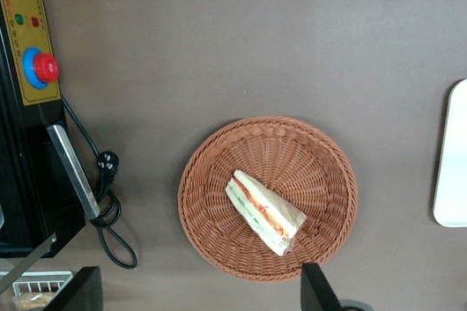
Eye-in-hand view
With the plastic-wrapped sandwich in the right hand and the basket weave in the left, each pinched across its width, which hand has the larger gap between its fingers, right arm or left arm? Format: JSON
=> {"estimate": "left arm"}
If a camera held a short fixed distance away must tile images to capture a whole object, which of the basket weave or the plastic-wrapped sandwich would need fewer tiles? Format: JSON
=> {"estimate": "the plastic-wrapped sandwich"}
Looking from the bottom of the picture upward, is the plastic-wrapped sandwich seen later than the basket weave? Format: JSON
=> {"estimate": "no"}
